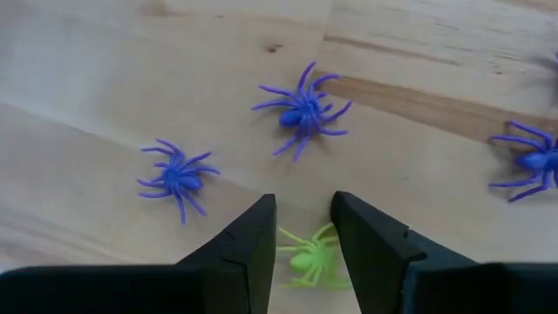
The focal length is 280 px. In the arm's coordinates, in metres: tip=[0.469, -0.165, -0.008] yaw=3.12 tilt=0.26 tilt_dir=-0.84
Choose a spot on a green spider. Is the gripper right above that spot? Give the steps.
Green spider: pixel (310, 260)
Where the gripper would land: (312, 203)
Error right in the picture: about 0.001 m
Error up in the picture: about -0.024 m
Picture right, in the arm's axes = (cos(yaw), sin(yaw)) = (cos(3.12), sin(3.12)) = (-1.000, 0.022)
Picture up, in the arm's axes = (-sin(yaw), cos(yaw)) = (-0.022, -1.000)
Move = error right * picture right + error up * picture up = 0.001 * (-1.000, 0.022) + (-0.024) * (-0.022, -1.000) = (0.000, 0.024) m
Goal = tip + move = (0.469, -0.165) + (0.000, 0.024) = (0.469, -0.141) m
Length of the move = sqrt(0.000^2 + 0.024^2) = 0.024 m
Lined up (within 0.02 m)? 0.024 >= 0.02, so no
